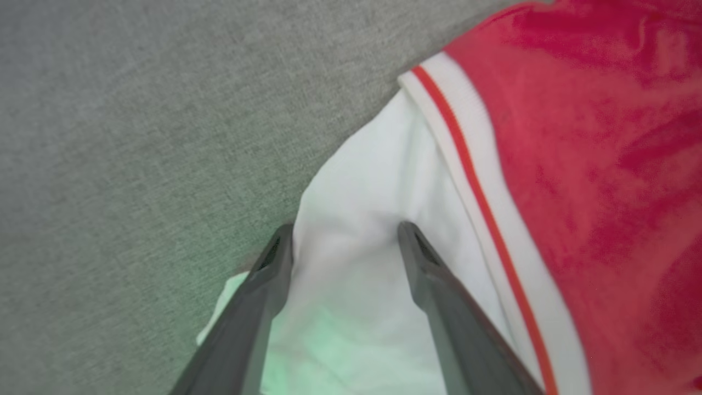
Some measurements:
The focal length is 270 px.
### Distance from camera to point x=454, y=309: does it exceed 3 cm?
yes

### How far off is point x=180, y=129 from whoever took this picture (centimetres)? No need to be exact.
10 cm

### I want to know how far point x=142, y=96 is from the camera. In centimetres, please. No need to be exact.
10 cm

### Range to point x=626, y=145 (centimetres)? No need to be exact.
11 cm

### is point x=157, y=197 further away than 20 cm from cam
no

